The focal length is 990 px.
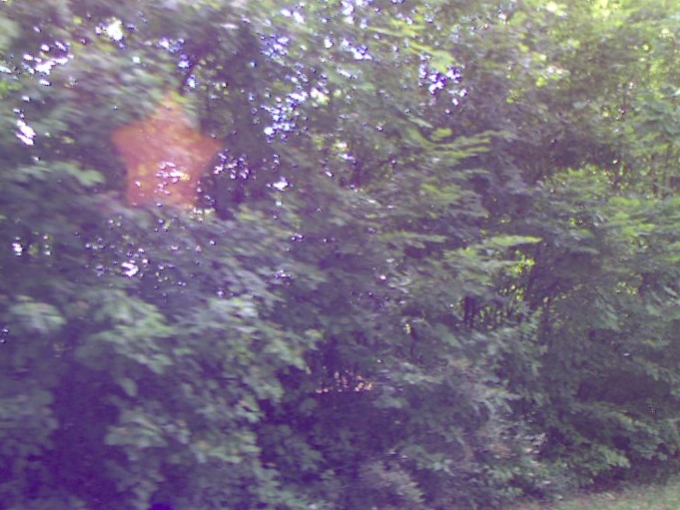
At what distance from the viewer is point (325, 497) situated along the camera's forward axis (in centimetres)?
687

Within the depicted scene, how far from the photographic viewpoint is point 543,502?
28.3 ft

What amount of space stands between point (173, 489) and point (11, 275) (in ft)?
6.52

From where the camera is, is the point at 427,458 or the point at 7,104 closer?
the point at 7,104

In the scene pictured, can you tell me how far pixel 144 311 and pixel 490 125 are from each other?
123 inches

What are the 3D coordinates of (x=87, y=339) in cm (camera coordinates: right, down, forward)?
(-113, 36, 435)

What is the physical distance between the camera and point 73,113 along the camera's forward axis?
409 centimetres

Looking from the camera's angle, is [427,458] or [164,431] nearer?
[164,431]

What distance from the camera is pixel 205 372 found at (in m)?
5.93

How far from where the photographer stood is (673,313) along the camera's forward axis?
940 centimetres

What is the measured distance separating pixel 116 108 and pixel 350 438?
383cm

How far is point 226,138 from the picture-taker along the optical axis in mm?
6476

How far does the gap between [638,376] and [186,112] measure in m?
7.74

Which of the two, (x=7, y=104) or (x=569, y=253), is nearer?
(x=7, y=104)

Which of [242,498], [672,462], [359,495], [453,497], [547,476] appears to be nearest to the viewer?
[242,498]

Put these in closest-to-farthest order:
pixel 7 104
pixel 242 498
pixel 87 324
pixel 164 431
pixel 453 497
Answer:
pixel 7 104
pixel 87 324
pixel 164 431
pixel 242 498
pixel 453 497

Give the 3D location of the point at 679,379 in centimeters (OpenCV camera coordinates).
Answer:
(303, 113, 989)

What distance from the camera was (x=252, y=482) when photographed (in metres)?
6.26

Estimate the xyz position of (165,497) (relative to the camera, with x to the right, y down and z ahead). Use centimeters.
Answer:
(-118, 159, 658)

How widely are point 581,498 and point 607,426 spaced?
1959 millimetres

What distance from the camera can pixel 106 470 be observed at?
223 inches

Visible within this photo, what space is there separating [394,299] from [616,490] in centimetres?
340

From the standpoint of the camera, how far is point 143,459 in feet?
16.8
